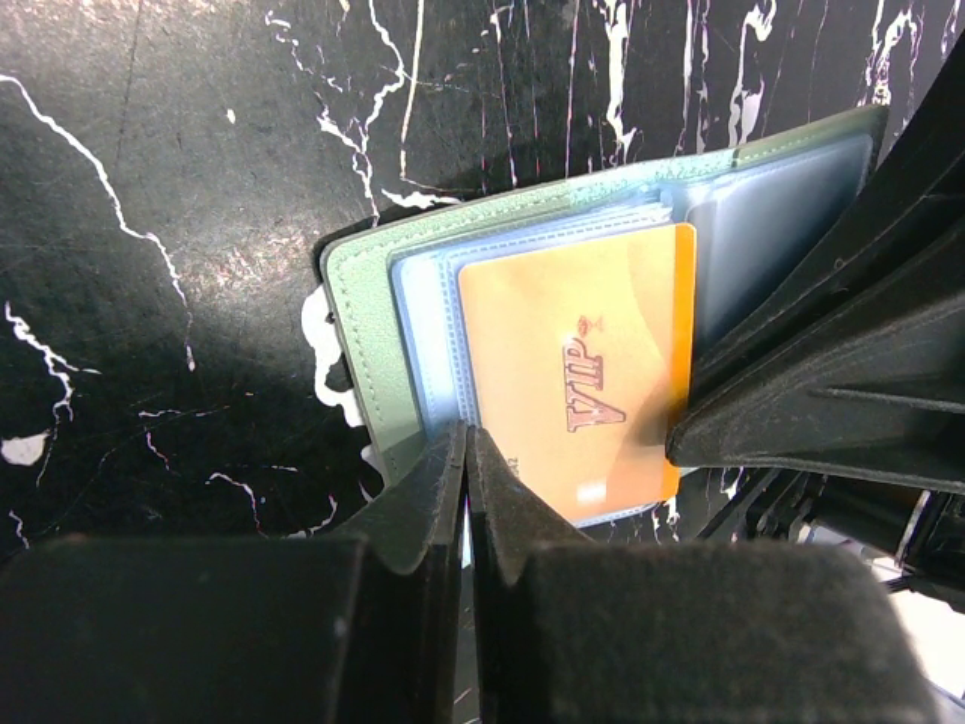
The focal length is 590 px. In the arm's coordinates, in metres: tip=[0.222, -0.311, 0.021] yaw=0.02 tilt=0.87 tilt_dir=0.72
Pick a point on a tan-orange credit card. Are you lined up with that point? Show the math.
Tan-orange credit card: pixel (578, 328)
Spot straight below the gripper: (443, 428)
Error right in the image ≈ 0.021 m
Error up in the image ≈ 0.030 m
Image right, in the arm's axes = (cos(yaw), sin(yaw)) = (cos(0.02), sin(0.02)) = (1.000, 0.020)
Image up, in the arm's axes = (-sin(yaw), cos(yaw)) = (-0.020, 1.000)
Move = error right × image right + error up × image up = 0.021 × (1.000, 0.020) + 0.030 × (-0.020, 1.000) = (0.020, 0.030) m
New position = tip + move = (0.222, -0.311) + (0.020, 0.030) = (0.242, -0.281) m
Length of the move = √(0.020² + 0.030²) = 0.036 m
Lined up (within 0.02 m)? 0.036 ≥ 0.02, so no
